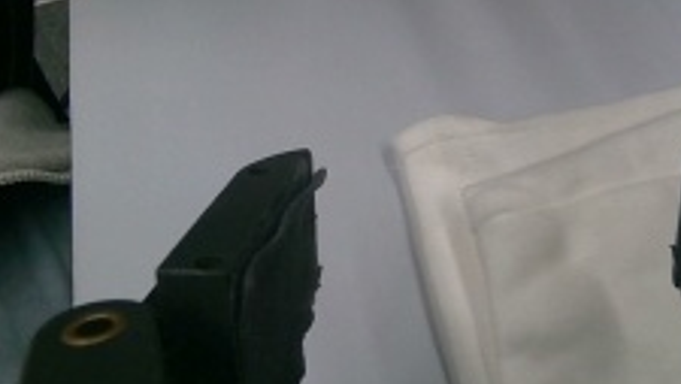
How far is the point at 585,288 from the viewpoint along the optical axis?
12.9 cm

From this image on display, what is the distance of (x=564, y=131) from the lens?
148mm

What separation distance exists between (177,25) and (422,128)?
0.274 ft

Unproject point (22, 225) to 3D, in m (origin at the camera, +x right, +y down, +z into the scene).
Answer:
(-0.108, 0.011, 0.245)

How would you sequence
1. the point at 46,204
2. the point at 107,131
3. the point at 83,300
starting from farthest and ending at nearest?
1. the point at 46,204
2. the point at 107,131
3. the point at 83,300

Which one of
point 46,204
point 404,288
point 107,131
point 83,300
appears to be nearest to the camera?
point 404,288

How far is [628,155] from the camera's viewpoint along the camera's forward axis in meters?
0.140

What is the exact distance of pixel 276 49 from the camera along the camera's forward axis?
0.601 feet

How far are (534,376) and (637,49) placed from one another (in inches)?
3.48

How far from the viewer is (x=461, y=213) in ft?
0.468

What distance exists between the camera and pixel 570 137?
0.147m

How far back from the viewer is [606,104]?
0.149 metres

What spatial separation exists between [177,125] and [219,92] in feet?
0.046

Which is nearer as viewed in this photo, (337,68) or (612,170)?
(612,170)

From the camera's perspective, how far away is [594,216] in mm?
135

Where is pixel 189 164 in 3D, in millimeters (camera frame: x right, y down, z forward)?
(-37, -7, 170)

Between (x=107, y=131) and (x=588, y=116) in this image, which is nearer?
(x=588, y=116)

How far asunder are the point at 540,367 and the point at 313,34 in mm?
108

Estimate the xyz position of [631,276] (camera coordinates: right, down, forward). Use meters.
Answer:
(0.059, 0.017, 0.128)

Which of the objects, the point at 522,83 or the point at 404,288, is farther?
the point at 522,83

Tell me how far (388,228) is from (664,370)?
0.063m

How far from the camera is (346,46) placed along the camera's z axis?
0.178 meters
